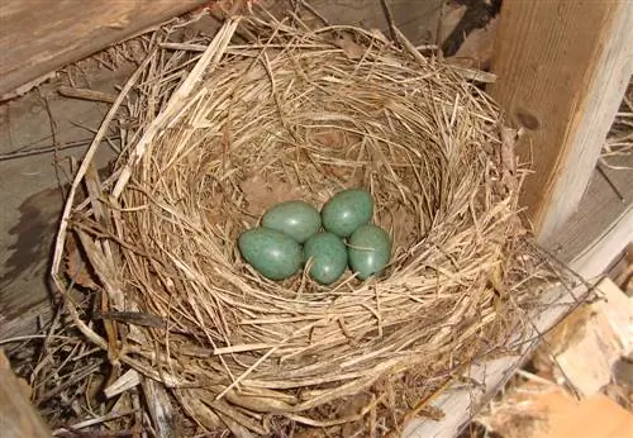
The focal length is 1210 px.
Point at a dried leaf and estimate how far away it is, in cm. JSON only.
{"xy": [77, 267], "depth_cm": 50.6}
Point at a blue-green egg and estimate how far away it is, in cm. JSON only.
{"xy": [271, 252], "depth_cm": 53.2}
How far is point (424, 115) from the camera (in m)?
0.541
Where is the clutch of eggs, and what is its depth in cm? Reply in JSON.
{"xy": [318, 242], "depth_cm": 54.8}
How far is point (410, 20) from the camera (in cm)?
56.8
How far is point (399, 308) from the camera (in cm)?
48.3
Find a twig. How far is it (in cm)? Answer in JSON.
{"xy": [86, 94], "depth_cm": 49.5}
